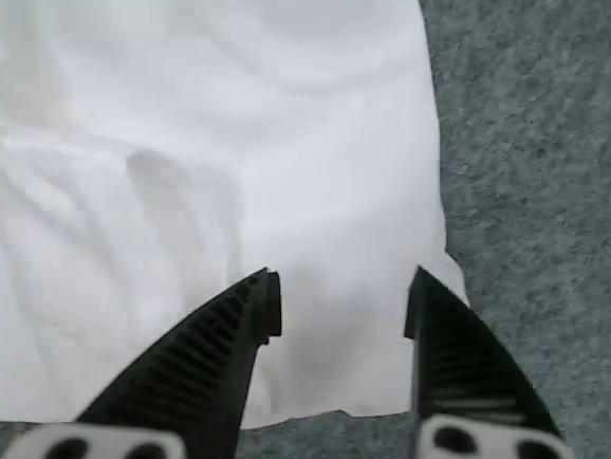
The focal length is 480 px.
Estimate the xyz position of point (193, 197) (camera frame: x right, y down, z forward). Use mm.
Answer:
(-38, -11, 163)

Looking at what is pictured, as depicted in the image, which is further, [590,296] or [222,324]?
[590,296]

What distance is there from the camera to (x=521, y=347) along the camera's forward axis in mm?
219

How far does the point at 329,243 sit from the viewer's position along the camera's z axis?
18.1cm

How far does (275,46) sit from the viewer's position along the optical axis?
15.2 cm

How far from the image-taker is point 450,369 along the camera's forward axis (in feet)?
0.306

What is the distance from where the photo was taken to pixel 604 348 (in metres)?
0.229

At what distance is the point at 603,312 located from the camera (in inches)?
8.72

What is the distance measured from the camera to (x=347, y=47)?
0.157 m

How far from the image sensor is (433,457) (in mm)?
73

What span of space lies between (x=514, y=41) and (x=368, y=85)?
0.055 meters

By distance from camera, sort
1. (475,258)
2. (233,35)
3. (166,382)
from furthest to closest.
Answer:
(475,258)
(233,35)
(166,382)

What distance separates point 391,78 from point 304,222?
59 millimetres

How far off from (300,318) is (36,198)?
0.102 m

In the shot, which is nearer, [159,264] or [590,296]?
[159,264]

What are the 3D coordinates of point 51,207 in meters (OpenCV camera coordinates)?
(-0.082, -0.007, 0.155)

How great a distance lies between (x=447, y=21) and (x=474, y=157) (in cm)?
5.0

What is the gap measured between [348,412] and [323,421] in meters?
0.011

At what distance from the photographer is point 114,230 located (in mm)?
162

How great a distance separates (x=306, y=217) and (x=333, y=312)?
4.3 centimetres

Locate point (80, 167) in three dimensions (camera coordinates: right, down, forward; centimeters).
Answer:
(-7.1, -2.0, 15.2)

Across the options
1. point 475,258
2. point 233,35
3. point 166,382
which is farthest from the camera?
point 475,258

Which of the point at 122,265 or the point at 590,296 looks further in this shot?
the point at 590,296
